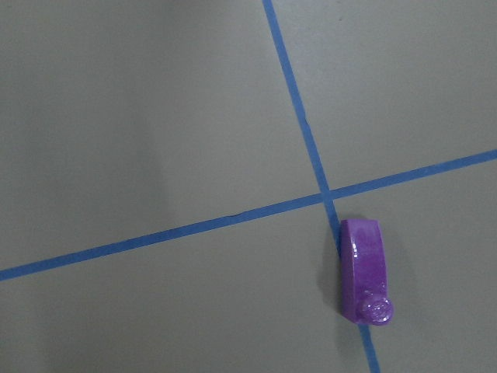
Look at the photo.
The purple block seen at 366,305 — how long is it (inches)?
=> 3.7 inches
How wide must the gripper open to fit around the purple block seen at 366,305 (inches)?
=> 1.7 inches
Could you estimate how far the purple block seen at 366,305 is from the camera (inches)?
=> 12.4 inches
